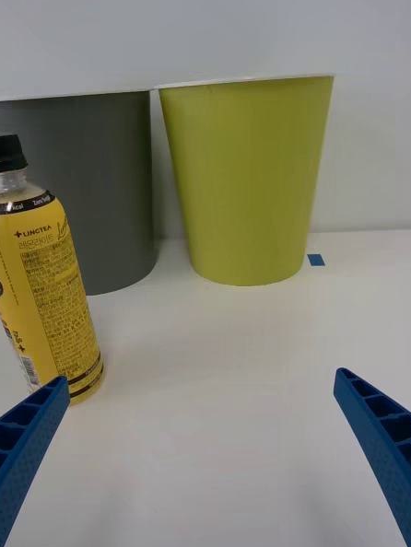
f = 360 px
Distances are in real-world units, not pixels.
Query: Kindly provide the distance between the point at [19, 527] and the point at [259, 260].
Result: ~32.8 cm
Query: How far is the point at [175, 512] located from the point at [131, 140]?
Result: Looks like 34.8 cm.
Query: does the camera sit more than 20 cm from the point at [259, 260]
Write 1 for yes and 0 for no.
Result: 1
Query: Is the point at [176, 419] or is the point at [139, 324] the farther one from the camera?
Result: The point at [139, 324] is farther.
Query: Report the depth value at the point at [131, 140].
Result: That's 39.6 cm.
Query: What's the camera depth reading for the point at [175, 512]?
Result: 21.3 cm from the camera.
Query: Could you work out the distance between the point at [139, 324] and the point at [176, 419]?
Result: The distance is about 13.9 cm.
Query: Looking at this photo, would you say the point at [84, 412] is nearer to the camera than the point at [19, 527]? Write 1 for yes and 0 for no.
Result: 0
